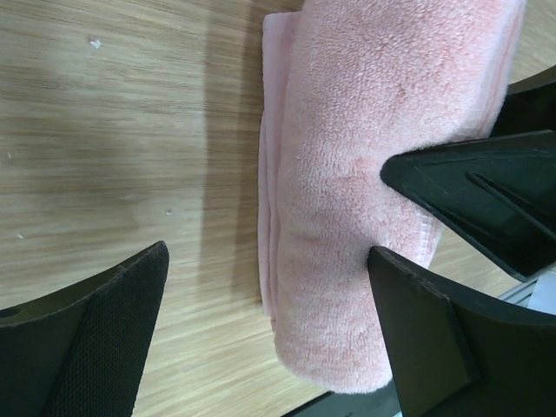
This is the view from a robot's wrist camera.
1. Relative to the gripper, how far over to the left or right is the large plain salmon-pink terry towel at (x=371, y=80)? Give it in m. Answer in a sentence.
The left-right offset of the large plain salmon-pink terry towel at (x=371, y=80) with respect to the end effector is 0.04 meters right.
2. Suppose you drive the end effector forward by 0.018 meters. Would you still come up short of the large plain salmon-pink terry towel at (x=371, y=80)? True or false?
true
